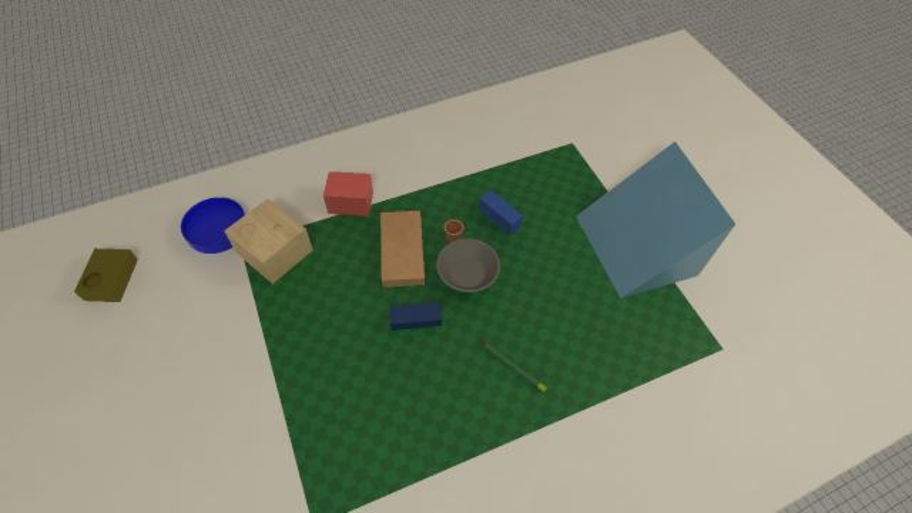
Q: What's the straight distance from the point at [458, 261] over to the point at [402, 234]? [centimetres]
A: 9.5
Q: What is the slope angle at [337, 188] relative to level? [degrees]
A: 2
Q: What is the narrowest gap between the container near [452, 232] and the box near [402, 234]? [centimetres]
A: 3.5
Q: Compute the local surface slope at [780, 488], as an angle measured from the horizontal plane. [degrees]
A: 0
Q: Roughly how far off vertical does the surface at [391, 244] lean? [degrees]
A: 90
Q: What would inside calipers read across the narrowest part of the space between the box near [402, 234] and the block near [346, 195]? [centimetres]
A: 2.2
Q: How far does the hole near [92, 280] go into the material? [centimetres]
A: 0.9
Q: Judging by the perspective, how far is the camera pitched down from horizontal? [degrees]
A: 57
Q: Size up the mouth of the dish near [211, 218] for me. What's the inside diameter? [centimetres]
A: 9.2
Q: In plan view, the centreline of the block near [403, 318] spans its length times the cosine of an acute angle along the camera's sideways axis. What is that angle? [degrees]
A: 6
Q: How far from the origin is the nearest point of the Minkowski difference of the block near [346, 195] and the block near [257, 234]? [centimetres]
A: 6.3
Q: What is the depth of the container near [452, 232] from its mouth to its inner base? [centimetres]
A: 2.2
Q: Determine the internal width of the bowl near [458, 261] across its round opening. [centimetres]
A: 8.7
